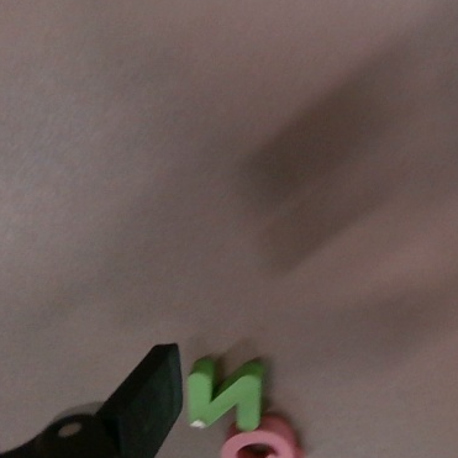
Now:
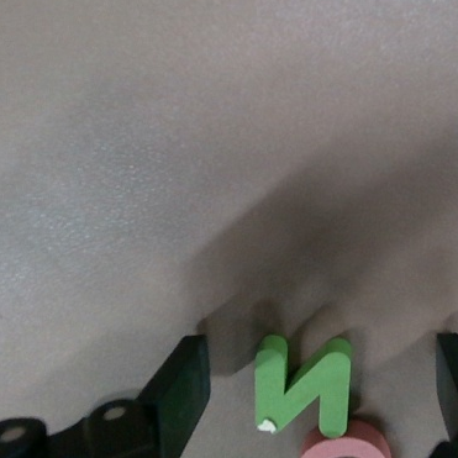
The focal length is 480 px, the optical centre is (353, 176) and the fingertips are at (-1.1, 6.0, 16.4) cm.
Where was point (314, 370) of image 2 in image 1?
[232, 387]
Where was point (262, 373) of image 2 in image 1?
[193, 388]
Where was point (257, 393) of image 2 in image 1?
[189, 402]
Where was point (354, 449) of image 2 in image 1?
[264, 438]
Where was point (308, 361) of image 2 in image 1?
[228, 378]
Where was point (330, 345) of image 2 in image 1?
[245, 368]
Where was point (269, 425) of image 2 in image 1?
[200, 423]
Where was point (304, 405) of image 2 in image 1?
[225, 410]
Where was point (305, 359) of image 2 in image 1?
[226, 377]
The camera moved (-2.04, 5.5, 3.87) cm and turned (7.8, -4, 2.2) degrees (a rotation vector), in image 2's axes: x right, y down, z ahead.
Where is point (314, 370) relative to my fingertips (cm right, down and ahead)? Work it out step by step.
In image 1: (232, 387)
Lens distortion: small
With the camera's turn undone = (232, 387) rotated by (-7.8, 4, -2.2) degrees = (269, 471)
Shift in y = 471 − 370 = 101 px
Pixels from centre = 471 − 176 = 295 px
Depth = (focal length × move down − pixels from centre × move ahead) ÷ shift = (480 × 5.5 − 295 × 3.87) ÷ 101 = (2640 − 1141.65) ÷ 101 = 1498.35 ÷ 101 = 14.8 cm
Right of the camera = (x − centre x) × depth ÷ focal length = (314 − 353) × 14.8 ÷ 480 = -1.2 cm
Down from the camera = (y − centre y) × depth ÷ focal length = (370 − 176) × 14.8 ÷ 480 = 6.0 cm
From the fingertips = (right, down, depth) − fingertips = (-1.2, 6.0, 14.8) − (-1.1, 6.0, 16.4) = (-0.1, 0.0, -1.6) cm
Would the fingertips close on that exact spot? yes
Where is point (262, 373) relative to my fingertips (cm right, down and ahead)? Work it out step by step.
In image 1: (193, 388)
Lens distortion: small
With the camera's turn undone = (193, 388) rotated by (-7.8, 4, -2.2) degrees = (229, 472)
Shift in y = 472 − 373 = 99 px
Pixels from centre = 472 − 176 = 296 px
Depth = (focal length × move down − pixels from centre × move ahead) ÷ shift = (480 × 5.5 − 296 × 3.87) ÷ 99 = (2640 − 1145.52) ÷ 99 = 1494.48 ÷ 99 = 15.1 cm
Right of the camera = (x − centre x) × depth ÷ focal length = (262 − 353) × 15.1 ÷ 480 = -2.9 cm
Down from the camera = (y − centre y) × depth ÷ focal length = (373 − 176) × 15.1 ÷ 480 = 6.2 cm
From the fingertips = (right, down, depth) − fingertips = (-2.9, 6.2, 15.1) − (-1.1, 6.0, 16.4) = (-1.8, 0.2, -1.3) cm
Would the fingertips close on that exact spot? yes
